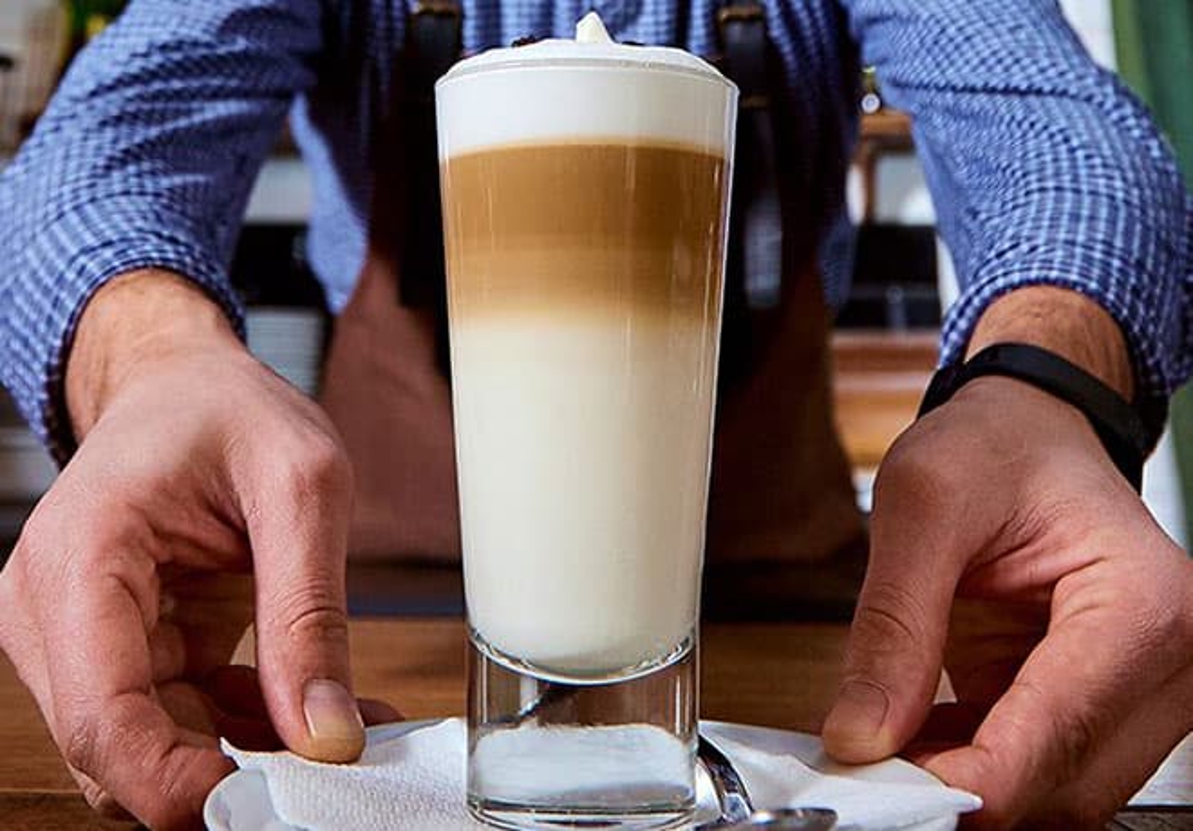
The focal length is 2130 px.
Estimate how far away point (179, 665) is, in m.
0.517
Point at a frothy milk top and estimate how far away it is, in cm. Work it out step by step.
Location: (584, 96)
Opposite edges: (436, 96), (736, 93)
Size in the image = √((736 − 436)² + (96 − 93)²) = 300 px
Real size ≈ 6.3 cm
Depth = focal length × real size / size in the image = 2130 × 6.3 / 300 = 44.7 cm
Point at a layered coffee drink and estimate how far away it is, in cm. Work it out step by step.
Location: (581, 414)
Opposite edges: (573, 826), (588, 24)
Size in the image = √((588 − 573)² + (826 − 24)²) = 802 px
Real size ≈ 17.2 cm
Depth = focal length × real size / size in the image = 2130 × 17.2 / 802 = 45.7 cm
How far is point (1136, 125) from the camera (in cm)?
67.3
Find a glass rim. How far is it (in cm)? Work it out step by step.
Location: (584, 65)
Opposite edges: (450, 69), (736, 87)
Size in the image = √((736 − 450)² + (87 − 69)²) = 287 px
Real size ≈ 6.0 cm
Depth = focal length × real size / size in the image = 2130 × 6.0 / 287 = 44.5 cm
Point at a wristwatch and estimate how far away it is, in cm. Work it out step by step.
Location: (1069, 387)
Opposite edges: (942, 367), (1161, 432)
Size in the image = √((1161 − 942)² + (432 − 367)²) = 228 px
Real size ≈ 5.8 cm
Depth = focal length × real size / size in the image = 2130 × 5.8 / 228 = 54.2 cm
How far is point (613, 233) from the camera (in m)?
0.449
